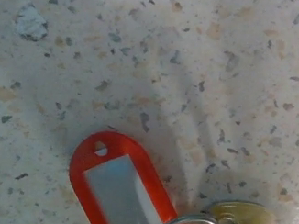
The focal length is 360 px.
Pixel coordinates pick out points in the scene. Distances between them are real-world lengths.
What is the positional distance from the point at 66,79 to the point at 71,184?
2.7 cm

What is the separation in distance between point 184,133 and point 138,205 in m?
0.02

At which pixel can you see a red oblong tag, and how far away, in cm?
(119,201), 9.4 cm

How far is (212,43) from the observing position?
0.303 feet

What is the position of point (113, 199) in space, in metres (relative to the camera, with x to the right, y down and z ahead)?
(-0.009, 0.023, 0.094)

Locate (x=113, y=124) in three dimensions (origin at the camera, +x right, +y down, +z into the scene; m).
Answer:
(-0.009, 0.003, 0.094)

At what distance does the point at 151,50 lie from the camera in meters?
0.09

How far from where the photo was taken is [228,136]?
0.307 feet

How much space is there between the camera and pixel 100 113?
0.09 meters

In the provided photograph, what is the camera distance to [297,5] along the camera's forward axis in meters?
0.09

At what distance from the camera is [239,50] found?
0.303ft

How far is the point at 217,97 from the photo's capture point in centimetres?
9.3

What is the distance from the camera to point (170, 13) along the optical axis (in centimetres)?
9.2

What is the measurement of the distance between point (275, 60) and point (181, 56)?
0.082 feet
